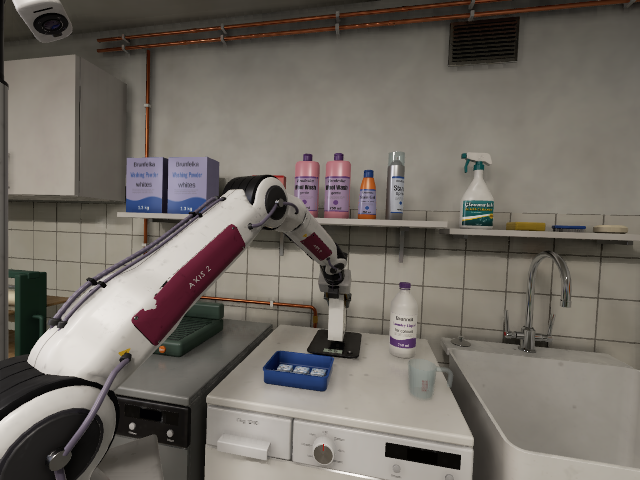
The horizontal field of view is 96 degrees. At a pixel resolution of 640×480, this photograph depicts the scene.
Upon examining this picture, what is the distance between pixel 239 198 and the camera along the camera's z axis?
0.470m

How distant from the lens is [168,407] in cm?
69.0

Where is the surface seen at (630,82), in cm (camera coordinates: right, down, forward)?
(107.8, -54.7, 100.2)

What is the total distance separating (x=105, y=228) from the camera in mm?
1424

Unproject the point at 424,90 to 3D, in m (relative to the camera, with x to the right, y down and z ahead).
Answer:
(0.409, -0.585, 1.129)

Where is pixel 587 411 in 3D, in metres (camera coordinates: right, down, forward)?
(0.860, 0.552, 0.928)

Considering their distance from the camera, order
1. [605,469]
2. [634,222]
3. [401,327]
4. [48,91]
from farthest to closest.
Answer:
1. [48,91]
2. [634,222]
3. [401,327]
4. [605,469]

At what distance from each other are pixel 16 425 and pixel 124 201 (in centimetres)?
139.9

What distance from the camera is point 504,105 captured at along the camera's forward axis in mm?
1078

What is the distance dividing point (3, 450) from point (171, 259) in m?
0.208

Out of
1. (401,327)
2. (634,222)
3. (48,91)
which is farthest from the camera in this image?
(48,91)

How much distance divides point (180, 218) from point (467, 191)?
105.6 centimetres

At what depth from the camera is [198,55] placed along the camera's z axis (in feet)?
4.288

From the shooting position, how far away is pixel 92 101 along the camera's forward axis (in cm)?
121.7

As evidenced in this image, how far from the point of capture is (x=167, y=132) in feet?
4.419

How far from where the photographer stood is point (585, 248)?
103.9 centimetres

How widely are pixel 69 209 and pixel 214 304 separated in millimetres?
1020

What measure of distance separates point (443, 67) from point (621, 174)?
0.735 m

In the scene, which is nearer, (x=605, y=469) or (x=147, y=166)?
(x=605, y=469)

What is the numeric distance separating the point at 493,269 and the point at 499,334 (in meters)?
0.249

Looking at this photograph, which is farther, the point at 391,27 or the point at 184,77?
the point at 184,77

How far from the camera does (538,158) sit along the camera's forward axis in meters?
1.061
